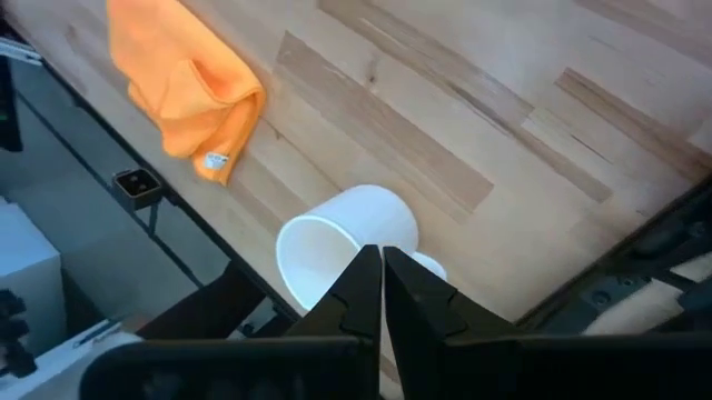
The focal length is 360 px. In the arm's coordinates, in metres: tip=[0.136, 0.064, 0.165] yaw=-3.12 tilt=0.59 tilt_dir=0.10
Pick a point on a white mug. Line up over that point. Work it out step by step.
White mug: at (364, 217)
Going straight down, the gripper lands at: (514, 141)
Error right in the image ~ -0.078 m
Error up in the image ~ -0.051 m
Image right, in the arm's axes = (cos(yaw), sin(yaw)) = (cos(-3.12), sin(-3.12)) = (-1.000, -0.022)
Image up, in the arm's axes = (-sin(yaw), cos(yaw)) = (0.022, -1.000)
Move = error right * image right + error up * image up = -0.078 * (-1.000, -0.022) + (-0.051) * (0.022, -1.000) = (0.077, 0.053) m
Target = tip + move = (0.136, 0.064) + (0.077, 0.053) = (0.213, 0.117) m
Distance to move = sqrt(0.077**2 + 0.053**2) = 0.093 m
Lined up to begin with (within 0.02 m)? 0.093 >= 0.02, so no
